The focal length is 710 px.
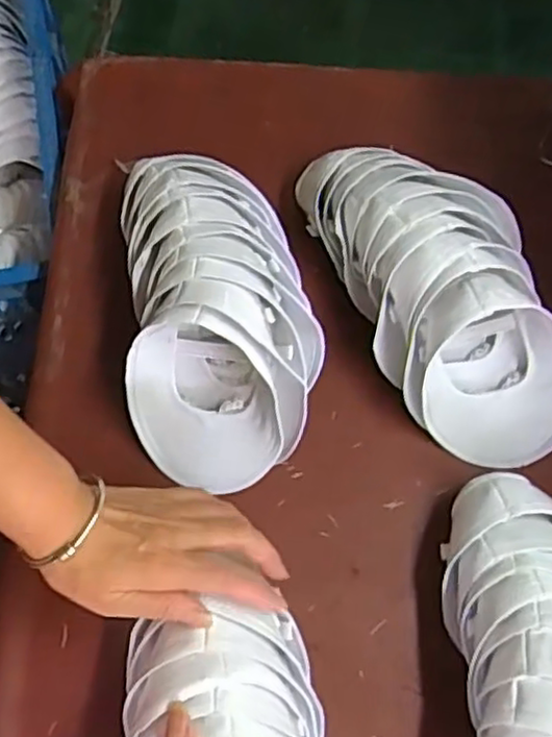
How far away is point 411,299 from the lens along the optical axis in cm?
57.2

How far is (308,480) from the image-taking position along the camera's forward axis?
601 millimetres

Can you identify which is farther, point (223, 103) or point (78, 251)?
point (223, 103)

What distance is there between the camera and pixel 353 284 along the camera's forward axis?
64.0 cm

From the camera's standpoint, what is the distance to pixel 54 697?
1.744ft

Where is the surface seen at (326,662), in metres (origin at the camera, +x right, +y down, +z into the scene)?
(0.039, 0.226, 0.546)

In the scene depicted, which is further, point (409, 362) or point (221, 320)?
point (409, 362)

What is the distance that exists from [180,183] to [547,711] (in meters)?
0.465

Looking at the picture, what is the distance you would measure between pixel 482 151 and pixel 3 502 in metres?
0.581

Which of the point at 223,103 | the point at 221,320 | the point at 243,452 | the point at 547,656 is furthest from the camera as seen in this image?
the point at 223,103

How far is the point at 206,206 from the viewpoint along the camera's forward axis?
582 millimetres

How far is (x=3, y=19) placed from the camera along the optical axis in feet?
3.175

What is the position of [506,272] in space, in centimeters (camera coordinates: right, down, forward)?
(17.9, -7.4, 55.1)

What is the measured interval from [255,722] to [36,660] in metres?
0.197

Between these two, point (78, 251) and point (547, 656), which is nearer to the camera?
point (547, 656)

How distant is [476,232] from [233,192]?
0.661ft

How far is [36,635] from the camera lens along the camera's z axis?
54.6 centimetres

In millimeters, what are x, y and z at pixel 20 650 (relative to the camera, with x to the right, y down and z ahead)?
(-195, 215, 544)

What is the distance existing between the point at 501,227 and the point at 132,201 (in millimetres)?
312

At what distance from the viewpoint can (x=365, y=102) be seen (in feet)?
2.491

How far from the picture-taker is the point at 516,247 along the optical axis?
1.944 feet

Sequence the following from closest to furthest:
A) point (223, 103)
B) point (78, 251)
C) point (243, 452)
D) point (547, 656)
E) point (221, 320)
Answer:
point (547, 656) → point (221, 320) → point (243, 452) → point (78, 251) → point (223, 103)

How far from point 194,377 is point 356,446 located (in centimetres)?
15.1
